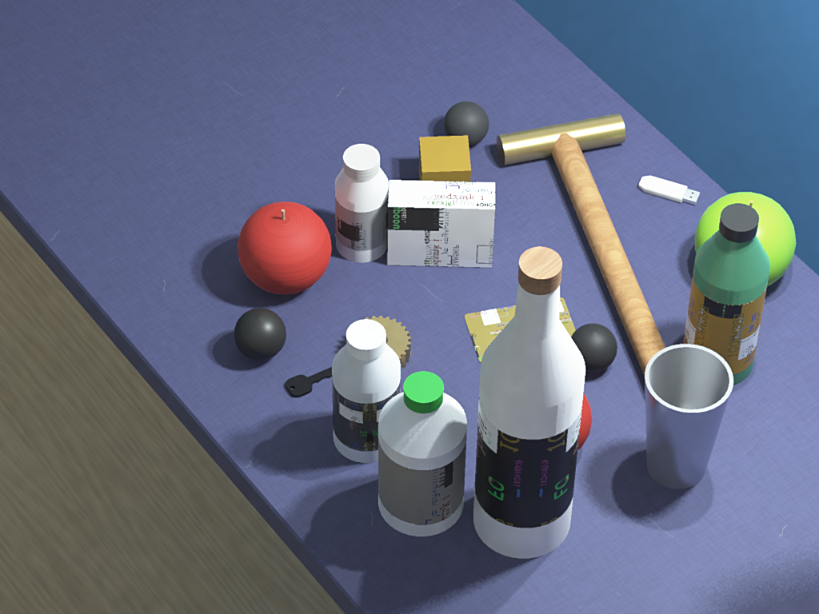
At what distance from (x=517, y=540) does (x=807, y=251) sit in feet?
2.701

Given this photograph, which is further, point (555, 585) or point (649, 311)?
point (649, 311)

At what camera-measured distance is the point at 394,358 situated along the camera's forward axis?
2022 millimetres

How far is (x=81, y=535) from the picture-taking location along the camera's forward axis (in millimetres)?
3095

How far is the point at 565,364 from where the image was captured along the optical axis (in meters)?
1.872

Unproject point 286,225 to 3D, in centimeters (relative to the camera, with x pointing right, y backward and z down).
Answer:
(-10.1, -214.5, -6.7)

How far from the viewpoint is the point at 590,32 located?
113.34 inches

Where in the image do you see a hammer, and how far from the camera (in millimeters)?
(592, 213), 2221 millimeters

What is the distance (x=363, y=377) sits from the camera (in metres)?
2.005

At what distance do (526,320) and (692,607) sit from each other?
29.6 centimetres

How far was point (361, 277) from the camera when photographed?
86.75 inches

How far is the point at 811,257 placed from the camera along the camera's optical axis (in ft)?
8.910

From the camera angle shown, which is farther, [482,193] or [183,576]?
[183,576]

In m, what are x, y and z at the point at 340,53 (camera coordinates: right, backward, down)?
(-0.063, -2.379, -0.230)

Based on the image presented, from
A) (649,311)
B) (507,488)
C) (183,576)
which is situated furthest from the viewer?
(183,576)

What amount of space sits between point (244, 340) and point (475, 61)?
408 mm

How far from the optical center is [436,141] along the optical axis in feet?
7.383

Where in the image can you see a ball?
(260, 334)

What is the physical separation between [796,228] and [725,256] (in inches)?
27.69
